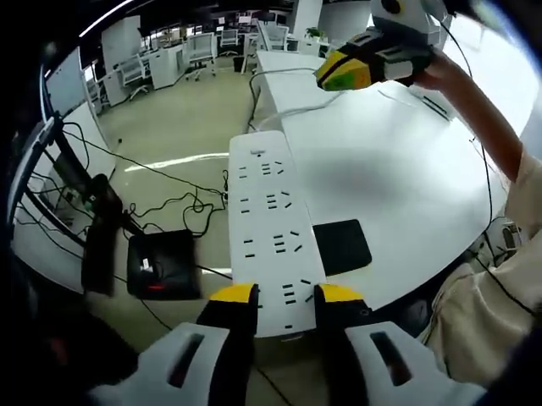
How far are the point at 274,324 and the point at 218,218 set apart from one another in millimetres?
942

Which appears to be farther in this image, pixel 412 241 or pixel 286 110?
pixel 286 110

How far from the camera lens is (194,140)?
1.353 m

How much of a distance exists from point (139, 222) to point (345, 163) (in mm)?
1218

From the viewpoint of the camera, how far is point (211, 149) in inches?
51.48

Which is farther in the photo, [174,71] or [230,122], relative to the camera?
[174,71]

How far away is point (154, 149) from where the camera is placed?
1.254 m

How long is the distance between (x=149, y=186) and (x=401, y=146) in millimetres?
1427

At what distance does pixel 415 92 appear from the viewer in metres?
0.778

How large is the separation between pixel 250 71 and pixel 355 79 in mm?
3686

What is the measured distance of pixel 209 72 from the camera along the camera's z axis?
2.684 metres

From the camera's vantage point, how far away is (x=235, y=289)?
93 mm

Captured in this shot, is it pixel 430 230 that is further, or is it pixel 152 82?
pixel 152 82

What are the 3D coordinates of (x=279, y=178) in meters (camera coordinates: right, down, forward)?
(-0.004, -0.025, 0.182)

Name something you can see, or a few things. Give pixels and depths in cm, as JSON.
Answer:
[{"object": "black box", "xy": [160, 263], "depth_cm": 70.8}, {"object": "white table", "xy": [398, 169], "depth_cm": 24.4}, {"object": "long white power strip", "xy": [269, 211], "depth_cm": 16.0}]

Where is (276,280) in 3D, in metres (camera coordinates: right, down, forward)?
(-0.005, 0.059, 0.127)

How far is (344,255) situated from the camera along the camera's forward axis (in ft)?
0.508

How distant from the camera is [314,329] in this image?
0.355 ft
